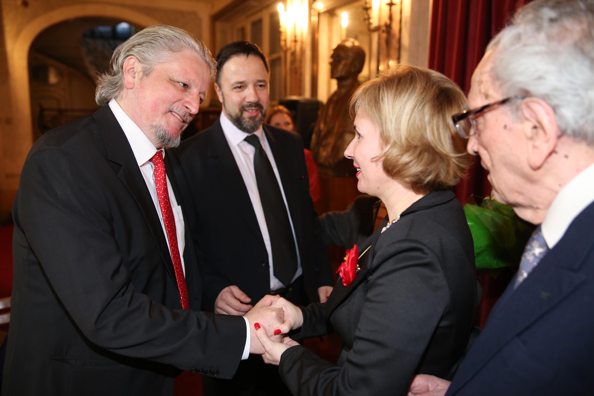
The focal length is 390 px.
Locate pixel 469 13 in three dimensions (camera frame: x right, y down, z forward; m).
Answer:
(1.19, -1.26, 2.70)

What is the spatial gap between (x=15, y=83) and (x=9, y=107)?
557 mm

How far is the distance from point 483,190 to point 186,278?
2.01 metres

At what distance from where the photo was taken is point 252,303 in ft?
6.38

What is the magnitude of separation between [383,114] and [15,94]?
371 inches

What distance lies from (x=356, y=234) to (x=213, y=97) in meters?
8.25

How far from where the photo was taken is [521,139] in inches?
33.0

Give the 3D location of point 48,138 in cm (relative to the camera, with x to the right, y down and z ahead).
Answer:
(-76, -18, 121)

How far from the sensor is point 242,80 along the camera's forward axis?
223 cm

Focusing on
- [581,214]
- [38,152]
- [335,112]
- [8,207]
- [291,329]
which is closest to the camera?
[581,214]

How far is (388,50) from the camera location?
4102mm

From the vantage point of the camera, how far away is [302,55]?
6.31 m

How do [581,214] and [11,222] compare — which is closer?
[581,214]

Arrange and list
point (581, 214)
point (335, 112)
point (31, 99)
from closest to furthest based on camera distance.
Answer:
point (581, 214) → point (335, 112) → point (31, 99)

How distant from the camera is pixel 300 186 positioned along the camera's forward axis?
2.32 meters

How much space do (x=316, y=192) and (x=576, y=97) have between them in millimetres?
2865

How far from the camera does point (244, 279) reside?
1.97 metres

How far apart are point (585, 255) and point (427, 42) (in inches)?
131

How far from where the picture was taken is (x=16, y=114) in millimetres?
8094

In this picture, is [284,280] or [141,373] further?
[284,280]

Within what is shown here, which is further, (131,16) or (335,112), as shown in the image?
(131,16)

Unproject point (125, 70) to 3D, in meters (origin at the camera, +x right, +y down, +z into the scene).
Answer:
(-0.64, -0.48, 1.47)

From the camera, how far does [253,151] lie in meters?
2.24
